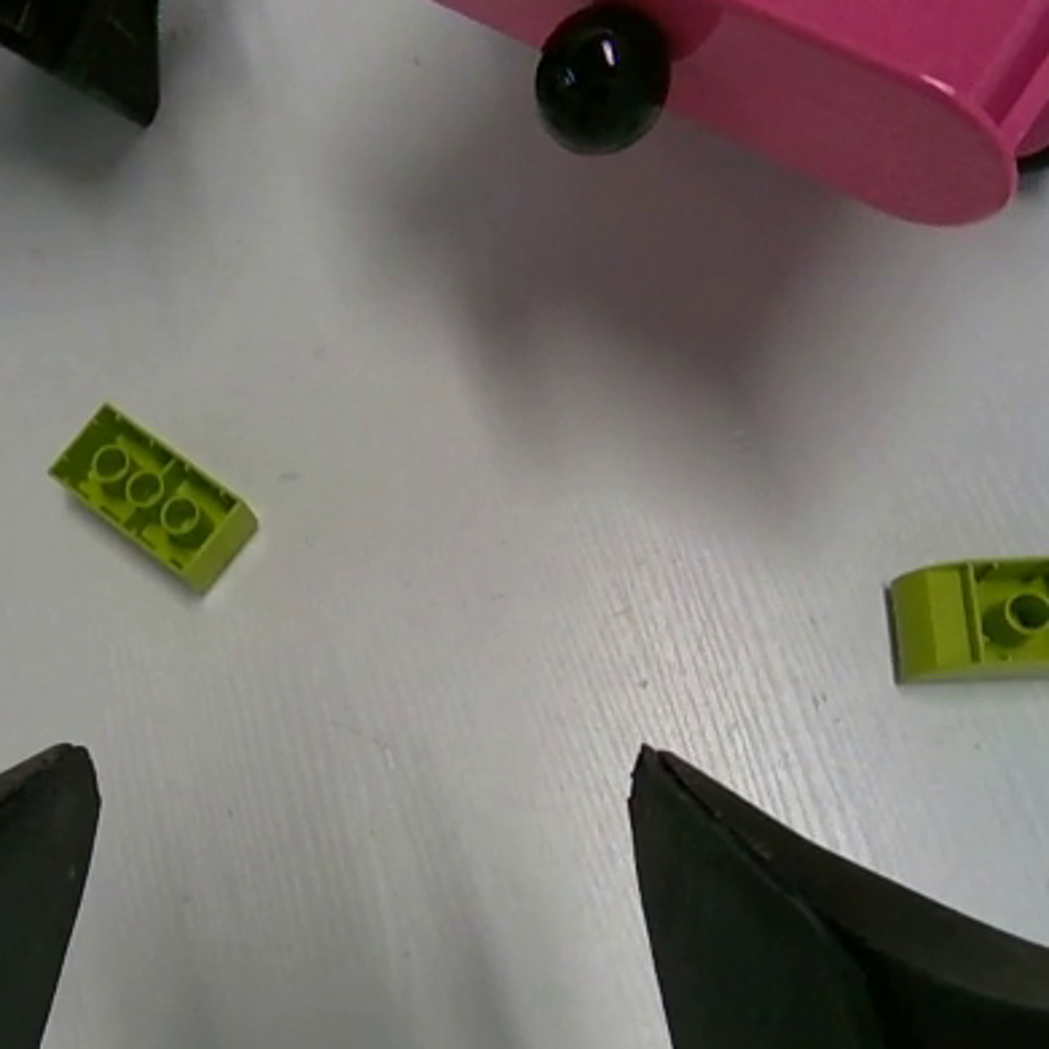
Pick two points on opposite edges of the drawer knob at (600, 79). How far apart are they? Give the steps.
True size: about 3.0 cm
Edge pixels: (535, 79), (669, 79)
Apparent size = 669 - 535 = 134 px
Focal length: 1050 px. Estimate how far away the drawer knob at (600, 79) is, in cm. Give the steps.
Depth = focal length * true size / apparent size = 1050 * 3.0 / 134 = 23.5 cm
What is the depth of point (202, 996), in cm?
32.5
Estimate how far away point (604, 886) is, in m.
0.316
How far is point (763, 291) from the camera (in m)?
0.355
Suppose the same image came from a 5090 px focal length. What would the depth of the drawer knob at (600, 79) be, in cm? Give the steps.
Depth = focal length * true size / apparent size = 5090 * 3.0 / 134 = 114.0 cm
